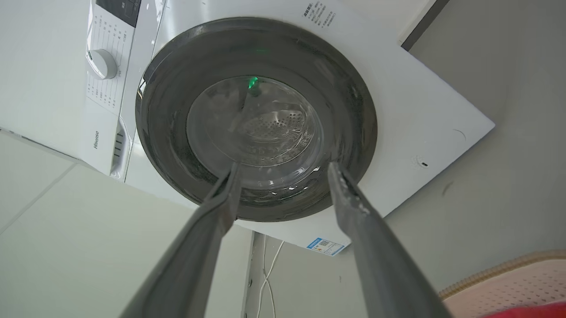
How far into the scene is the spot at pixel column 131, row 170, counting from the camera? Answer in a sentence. Seen from the camera, the spot at pixel column 131, row 170 lies at a depth of 54.7 centimeters.
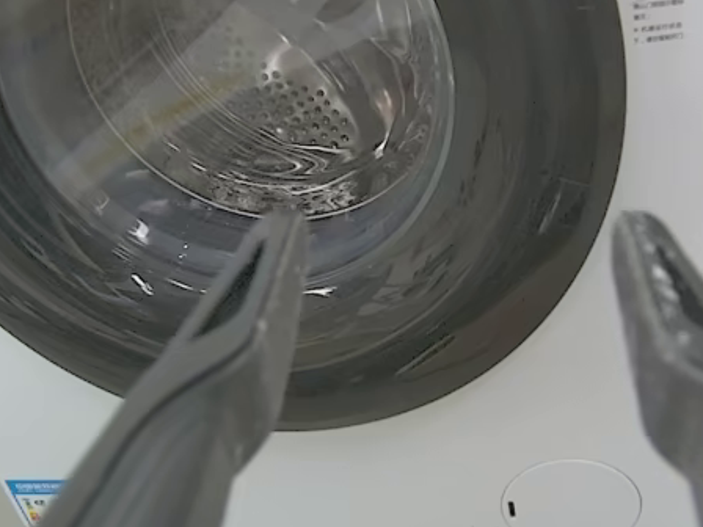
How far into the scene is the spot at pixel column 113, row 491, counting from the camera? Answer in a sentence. Seen from the camera, the spot at pixel column 113, row 491 lies at a depth of 7.7 centimeters.
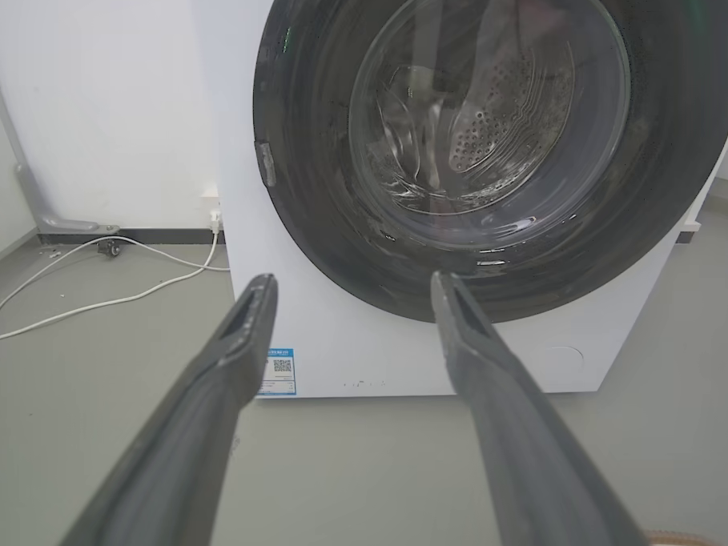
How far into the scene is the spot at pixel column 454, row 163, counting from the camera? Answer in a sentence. Seen from the camera, the spot at pixel column 454, row 163 lies at a depth of 50.8 centimeters.
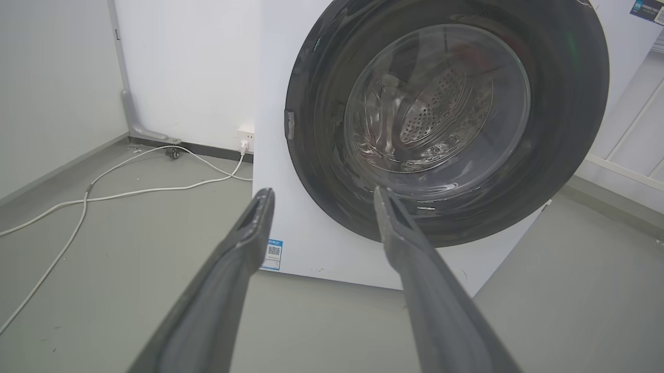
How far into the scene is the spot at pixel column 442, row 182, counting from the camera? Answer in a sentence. Seen from the camera, the spot at pixel column 442, row 182 lies at a depth of 52.2 centimeters.
